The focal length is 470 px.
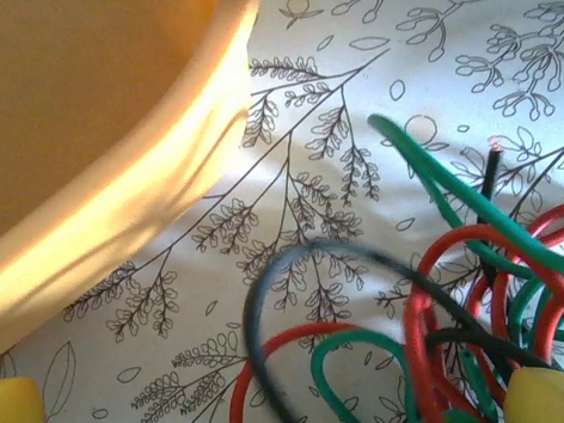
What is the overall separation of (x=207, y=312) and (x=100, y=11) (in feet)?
0.33

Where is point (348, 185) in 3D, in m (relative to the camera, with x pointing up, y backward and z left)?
(0.007, -0.133, -0.019)

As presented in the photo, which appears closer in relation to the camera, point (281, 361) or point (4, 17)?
point (281, 361)

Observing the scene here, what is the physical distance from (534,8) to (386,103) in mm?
52

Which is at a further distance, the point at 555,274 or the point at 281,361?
the point at 281,361

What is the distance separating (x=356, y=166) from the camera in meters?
0.13

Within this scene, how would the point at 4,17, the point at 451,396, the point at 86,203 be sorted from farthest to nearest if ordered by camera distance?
the point at 4,17, the point at 451,396, the point at 86,203

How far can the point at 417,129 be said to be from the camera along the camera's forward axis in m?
0.14

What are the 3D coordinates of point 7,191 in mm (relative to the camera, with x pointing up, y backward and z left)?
(6, -137, 83)

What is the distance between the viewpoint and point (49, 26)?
0.486ft

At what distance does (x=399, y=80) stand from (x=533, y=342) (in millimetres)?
79

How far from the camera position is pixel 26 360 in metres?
0.13

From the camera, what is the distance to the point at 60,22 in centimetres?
14.8

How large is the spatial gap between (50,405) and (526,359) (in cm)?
12.1

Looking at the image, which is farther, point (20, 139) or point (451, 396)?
point (20, 139)

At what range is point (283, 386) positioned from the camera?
122 millimetres

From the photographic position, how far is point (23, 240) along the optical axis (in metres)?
0.07

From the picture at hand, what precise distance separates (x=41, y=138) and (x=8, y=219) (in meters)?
0.03

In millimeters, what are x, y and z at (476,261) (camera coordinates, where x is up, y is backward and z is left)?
(-13, -125, -51)

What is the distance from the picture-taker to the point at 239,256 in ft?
0.43

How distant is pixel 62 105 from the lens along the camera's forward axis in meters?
0.14

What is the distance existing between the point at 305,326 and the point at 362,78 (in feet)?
0.24

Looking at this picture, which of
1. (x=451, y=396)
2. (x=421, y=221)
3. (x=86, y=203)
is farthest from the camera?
(x=421, y=221)
